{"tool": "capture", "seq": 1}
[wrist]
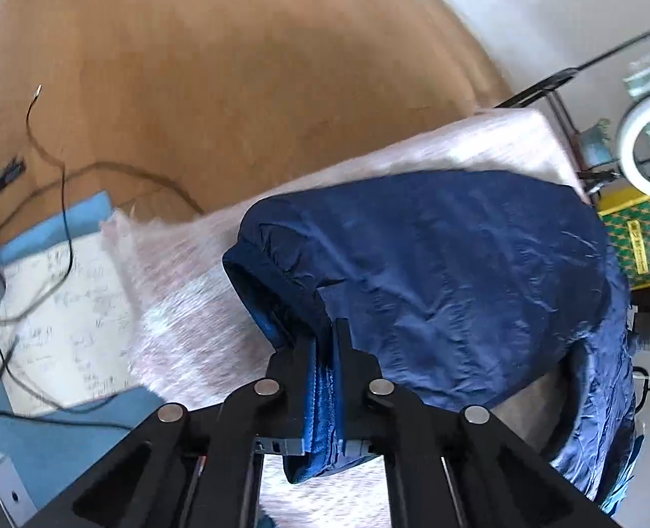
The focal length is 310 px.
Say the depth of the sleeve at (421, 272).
19 centimetres

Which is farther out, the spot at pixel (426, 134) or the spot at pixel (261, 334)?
the spot at pixel (426, 134)

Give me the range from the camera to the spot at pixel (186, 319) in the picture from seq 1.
14 centimetres

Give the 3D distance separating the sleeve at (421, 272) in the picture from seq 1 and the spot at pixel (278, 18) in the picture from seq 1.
70 centimetres

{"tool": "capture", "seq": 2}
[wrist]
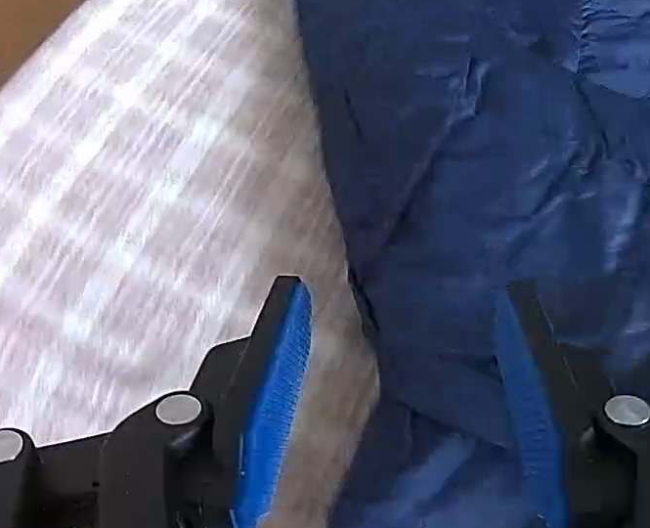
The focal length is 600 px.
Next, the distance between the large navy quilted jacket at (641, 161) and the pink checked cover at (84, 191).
29 centimetres

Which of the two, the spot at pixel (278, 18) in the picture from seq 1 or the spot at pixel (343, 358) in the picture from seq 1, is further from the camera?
the spot at pixel (278, 18) in the picture from seq 1

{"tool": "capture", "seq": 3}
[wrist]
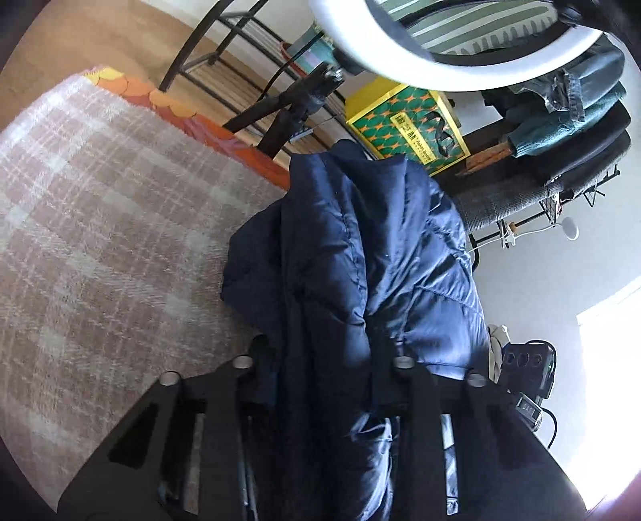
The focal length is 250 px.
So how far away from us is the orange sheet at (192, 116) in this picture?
15 centimetres

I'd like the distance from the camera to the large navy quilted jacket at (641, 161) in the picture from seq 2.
29 centimetres

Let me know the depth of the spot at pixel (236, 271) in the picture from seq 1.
14 centimetres

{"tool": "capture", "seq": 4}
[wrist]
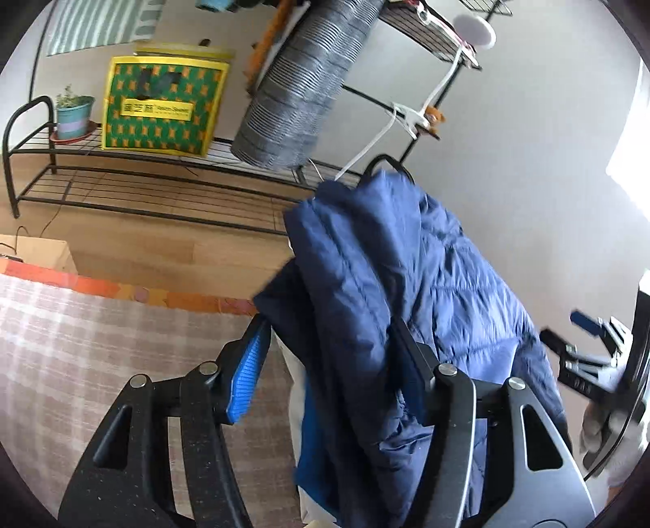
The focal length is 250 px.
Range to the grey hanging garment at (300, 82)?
38 centimetres

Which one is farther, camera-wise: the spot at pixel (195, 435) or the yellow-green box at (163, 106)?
the yellow-green box at (163, 106)

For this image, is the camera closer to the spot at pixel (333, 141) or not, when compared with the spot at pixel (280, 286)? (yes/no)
no

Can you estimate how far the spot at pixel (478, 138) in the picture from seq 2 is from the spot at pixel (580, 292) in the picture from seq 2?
9 centimetres

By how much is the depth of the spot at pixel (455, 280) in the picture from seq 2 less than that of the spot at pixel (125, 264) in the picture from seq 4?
27 centimetres

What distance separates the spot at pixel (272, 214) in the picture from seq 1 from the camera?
17 centimetres

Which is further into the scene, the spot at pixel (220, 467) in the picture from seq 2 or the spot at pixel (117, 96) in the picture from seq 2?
the spot at pixel (117, 96) in the picture from seq 2

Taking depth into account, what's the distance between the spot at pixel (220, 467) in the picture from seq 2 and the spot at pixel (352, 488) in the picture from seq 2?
14 centimetres

